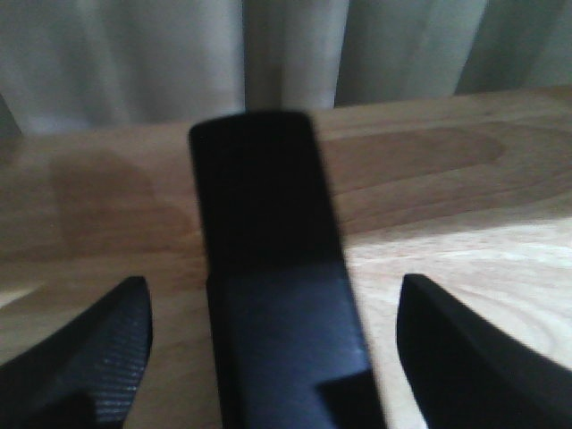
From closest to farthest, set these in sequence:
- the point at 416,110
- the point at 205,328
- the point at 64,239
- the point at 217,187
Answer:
1. the point at 217,187
2. the point at 205,328
3. the point at 64,239
4. the point at 416,110

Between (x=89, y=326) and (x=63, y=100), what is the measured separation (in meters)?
0.247

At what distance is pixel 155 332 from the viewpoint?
6.98 inches

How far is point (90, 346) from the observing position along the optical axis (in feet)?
0.298

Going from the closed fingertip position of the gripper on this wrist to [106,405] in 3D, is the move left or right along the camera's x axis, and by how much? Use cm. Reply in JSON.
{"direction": "left", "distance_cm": 3.7}

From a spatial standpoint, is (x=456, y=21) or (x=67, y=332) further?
(x=456, y=21)

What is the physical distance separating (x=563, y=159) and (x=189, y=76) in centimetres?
24.0

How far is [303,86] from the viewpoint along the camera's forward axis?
1.035 ft

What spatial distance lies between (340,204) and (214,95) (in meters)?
0.142

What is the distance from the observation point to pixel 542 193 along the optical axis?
0.228m

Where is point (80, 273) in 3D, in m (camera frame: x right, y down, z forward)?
(-0.084, 0.034, 0.192)

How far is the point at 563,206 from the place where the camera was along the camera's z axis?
0.223m

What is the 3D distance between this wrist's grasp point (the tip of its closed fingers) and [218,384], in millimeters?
49

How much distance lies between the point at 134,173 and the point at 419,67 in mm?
229

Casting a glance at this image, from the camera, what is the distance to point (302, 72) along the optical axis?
0.310 meters

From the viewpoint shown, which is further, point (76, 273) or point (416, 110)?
point (416, 110)

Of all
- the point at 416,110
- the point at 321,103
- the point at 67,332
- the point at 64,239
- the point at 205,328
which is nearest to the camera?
the point at 67,332

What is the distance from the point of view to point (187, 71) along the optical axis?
31.4cm

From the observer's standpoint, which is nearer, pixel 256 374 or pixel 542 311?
pixel 256 374

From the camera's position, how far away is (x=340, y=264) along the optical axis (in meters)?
0.115

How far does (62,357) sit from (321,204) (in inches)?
2.78

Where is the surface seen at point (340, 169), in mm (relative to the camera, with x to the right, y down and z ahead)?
(35, -14, 234)

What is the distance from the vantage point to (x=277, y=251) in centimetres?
11.8

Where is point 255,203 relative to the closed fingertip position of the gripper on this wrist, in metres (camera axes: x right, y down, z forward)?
(-0.006, -0.028, 0.001)

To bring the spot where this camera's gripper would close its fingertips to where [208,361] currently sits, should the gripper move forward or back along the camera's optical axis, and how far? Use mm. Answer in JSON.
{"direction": "forward", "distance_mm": 51}

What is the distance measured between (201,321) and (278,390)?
0.254 feet

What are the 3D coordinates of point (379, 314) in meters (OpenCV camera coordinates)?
(0.044, 0.050, 0.185)
